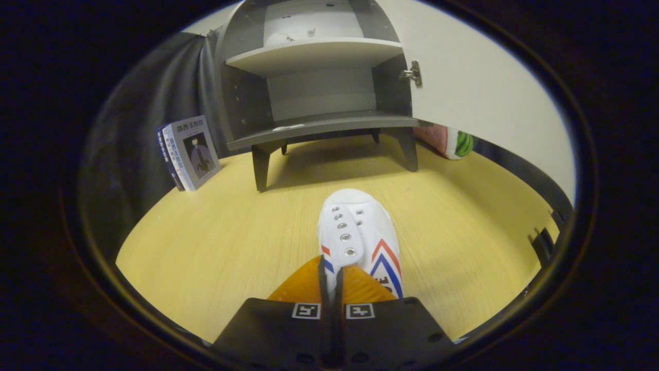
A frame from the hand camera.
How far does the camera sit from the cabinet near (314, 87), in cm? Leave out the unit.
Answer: 42.9
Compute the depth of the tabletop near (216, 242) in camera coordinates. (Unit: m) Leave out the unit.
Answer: 0.226
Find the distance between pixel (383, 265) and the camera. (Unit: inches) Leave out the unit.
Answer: 5.2
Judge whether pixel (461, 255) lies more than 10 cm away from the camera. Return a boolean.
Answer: true
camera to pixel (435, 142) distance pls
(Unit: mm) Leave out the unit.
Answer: 427
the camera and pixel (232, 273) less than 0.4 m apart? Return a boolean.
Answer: true
